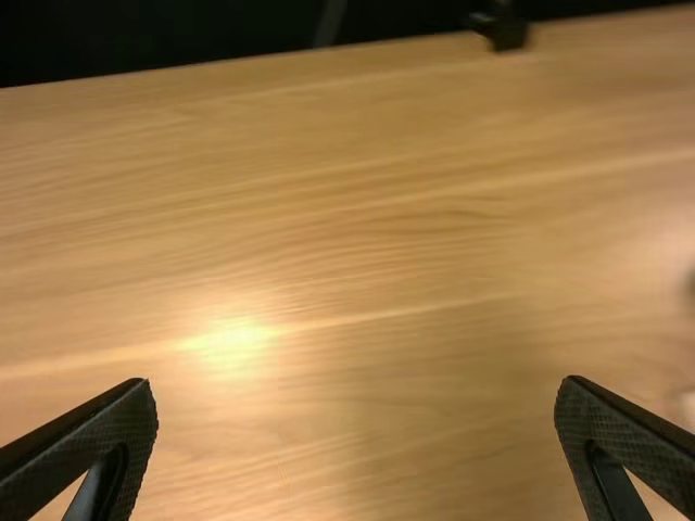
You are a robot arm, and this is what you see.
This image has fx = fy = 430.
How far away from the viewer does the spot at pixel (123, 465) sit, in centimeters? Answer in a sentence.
From where the picture was taken, the spot at pixel (123, 465) is about 7.0 cm away.
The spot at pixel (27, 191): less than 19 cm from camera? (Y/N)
N
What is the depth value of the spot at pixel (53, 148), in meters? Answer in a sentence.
In this image, the depth of the spot at pixel (53, 148) is roughly 0.434 m.
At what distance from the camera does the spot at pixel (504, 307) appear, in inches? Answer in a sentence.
The distance between the lens and the spot at pixel (504, 307) is 12.9 in.
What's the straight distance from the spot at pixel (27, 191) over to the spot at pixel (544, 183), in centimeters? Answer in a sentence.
The 3D distance between the spot at pixel (27, 191) and the spot at pixel (544, 183) comes to 48.9 cm.
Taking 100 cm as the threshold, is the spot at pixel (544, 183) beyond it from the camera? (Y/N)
N
